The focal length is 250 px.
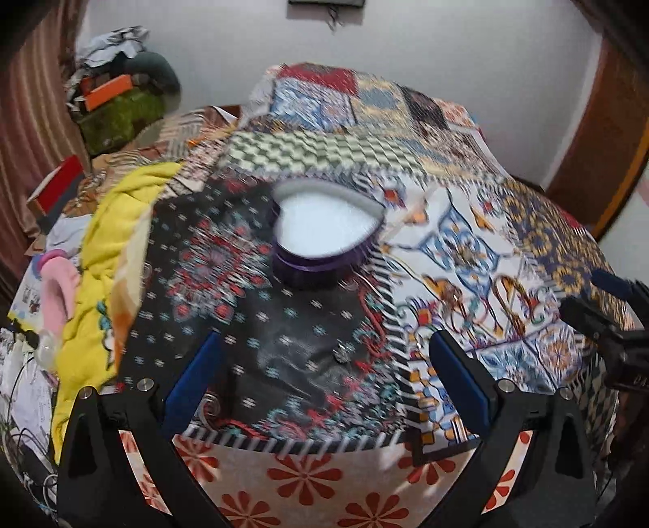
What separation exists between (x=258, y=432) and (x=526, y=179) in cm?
251.5

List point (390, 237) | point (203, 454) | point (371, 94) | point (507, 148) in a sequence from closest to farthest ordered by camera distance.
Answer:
1. point (203, 454)
2. point (390, 237)
3. point (371, 94)
4. point (507, 148)

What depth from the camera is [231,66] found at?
1058 mm

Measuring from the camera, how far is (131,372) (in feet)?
0.453

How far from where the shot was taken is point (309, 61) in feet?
3.553

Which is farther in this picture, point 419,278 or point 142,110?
point 142,110

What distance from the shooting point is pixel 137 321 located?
159 mm

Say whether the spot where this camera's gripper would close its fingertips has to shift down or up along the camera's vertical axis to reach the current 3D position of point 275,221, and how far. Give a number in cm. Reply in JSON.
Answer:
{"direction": "up", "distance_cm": 6.8}

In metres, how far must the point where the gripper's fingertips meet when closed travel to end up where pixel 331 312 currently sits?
0.038

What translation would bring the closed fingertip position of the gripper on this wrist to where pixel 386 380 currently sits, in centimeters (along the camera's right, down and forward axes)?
(3.8, 3.8, 0.7)

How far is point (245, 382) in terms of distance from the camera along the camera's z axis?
0.433ft

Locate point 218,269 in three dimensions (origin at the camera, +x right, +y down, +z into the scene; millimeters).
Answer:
(-83, 6, 181)

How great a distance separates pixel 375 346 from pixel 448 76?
1.670m

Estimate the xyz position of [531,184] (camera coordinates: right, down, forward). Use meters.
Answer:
(1.878, -0.705, 1.618)

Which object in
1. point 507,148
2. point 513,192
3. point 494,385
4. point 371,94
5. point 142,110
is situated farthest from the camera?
point 507,148

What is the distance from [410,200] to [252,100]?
515 millimetres

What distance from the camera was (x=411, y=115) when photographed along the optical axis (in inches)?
23.28

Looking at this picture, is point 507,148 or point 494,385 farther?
point 507,148

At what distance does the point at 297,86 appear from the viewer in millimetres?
525

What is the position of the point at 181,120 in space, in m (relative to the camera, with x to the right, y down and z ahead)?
(-0.580, -0.571, 0.762)

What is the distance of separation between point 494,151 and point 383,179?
188.6cm

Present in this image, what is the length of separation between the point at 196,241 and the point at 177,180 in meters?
0.134

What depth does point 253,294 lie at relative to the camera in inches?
6.66

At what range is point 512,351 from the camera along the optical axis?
0.157m

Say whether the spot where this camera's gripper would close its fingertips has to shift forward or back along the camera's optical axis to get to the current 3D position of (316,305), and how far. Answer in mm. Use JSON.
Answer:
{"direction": "forward", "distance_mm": 40}

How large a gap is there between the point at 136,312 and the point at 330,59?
4.942 feet

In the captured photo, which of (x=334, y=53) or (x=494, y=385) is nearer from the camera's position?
(x=494, y=385)
